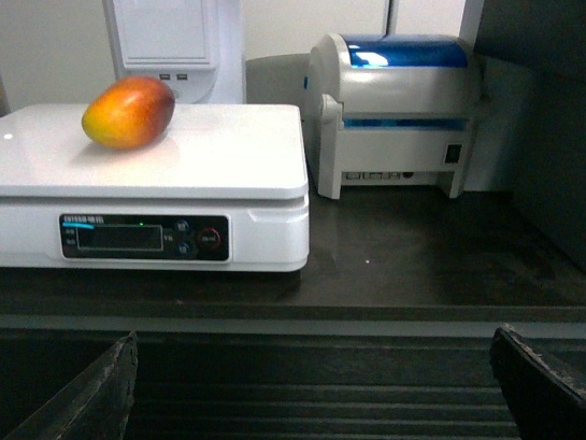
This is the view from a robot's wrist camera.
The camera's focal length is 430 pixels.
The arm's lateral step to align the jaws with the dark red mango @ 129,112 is 13 cm left.
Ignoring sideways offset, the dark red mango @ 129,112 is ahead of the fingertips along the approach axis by 30 cm.
